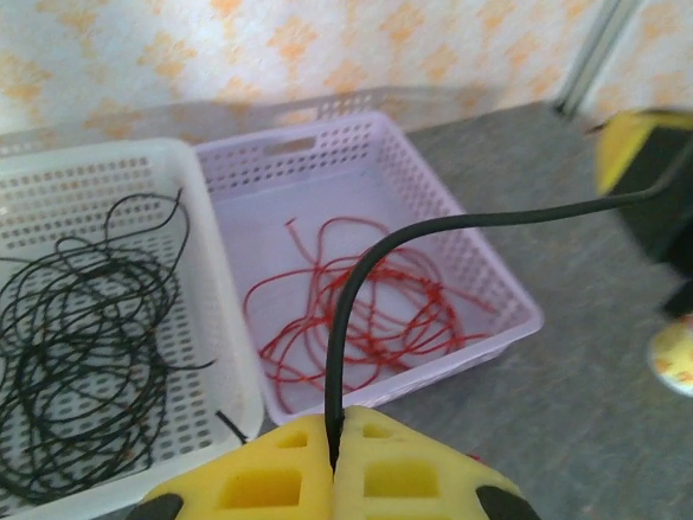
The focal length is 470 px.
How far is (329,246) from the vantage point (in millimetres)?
549

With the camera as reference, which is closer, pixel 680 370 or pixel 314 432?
pixel 314 432

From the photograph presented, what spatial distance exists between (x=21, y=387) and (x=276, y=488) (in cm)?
43.5

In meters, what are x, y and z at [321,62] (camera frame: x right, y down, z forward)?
(-0.031, -0.243, 0.571)

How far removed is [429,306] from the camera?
0.503m

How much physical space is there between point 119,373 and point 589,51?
0.795 m

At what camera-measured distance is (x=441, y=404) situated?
44.6 cm

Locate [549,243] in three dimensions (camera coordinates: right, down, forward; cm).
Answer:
(25.4, -2.1, 58.8)

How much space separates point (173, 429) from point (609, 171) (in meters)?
0.381

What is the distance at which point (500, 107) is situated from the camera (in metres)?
0.766

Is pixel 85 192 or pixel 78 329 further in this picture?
pixel 85 192

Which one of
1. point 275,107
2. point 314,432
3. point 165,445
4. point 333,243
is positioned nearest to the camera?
point 314,432

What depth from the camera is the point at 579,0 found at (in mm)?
663

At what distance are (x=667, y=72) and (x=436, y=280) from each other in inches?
18.41

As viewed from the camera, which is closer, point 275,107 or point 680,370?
point 680,370

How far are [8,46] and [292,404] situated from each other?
423 mm

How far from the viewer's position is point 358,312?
49.6cm

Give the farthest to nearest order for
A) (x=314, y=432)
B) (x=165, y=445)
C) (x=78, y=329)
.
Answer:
(x=78, y=329), (x=165, y=445), (x=314, y=432)

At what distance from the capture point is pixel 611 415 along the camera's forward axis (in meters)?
0.455

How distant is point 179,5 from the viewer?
1.499ft

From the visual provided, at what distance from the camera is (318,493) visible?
6.3 cm

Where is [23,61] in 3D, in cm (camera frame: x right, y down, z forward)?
(-30.9, -19.0, 43.5)

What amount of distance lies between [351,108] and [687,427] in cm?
52.8
